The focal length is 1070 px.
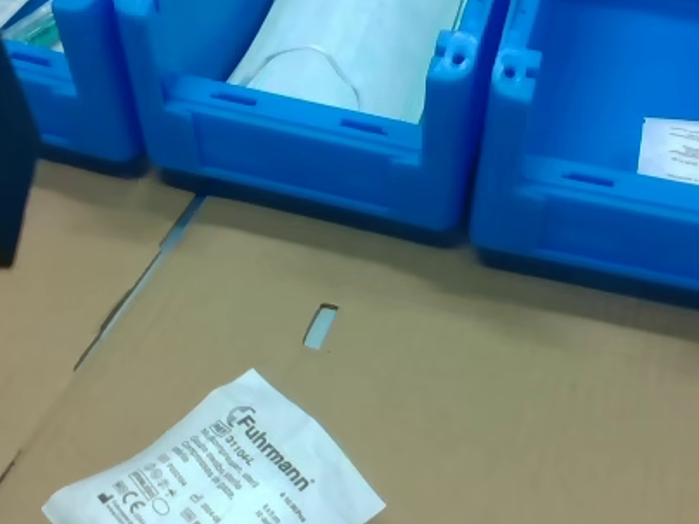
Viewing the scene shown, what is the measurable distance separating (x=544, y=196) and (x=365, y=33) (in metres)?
0.172

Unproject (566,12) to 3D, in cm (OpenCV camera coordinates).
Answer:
(12.1, -13.9, 59.4)

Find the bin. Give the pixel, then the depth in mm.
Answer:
[639, 223], 433 mm

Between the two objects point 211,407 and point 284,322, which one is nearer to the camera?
point 211,407

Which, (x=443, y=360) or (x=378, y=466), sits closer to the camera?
(x=378, y=466)

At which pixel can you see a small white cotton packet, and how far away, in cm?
(213, 516), 34.3 cm

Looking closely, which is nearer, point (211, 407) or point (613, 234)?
point (211, 407)

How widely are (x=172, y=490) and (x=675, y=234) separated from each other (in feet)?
0.731

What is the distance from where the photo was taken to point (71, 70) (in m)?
0.462

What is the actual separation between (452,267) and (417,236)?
25 millimetres

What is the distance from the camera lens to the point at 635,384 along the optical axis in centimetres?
43.3

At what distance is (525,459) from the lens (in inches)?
15.82

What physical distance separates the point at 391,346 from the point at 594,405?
85 mm

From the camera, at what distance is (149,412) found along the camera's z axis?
16.17 inches

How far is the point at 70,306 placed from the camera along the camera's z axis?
45.2 cm

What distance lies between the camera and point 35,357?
1.408ft

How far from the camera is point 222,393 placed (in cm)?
37.9

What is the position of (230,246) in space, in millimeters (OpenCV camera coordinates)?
(-54, -7, 486)

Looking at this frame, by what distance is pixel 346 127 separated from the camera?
0.456 m
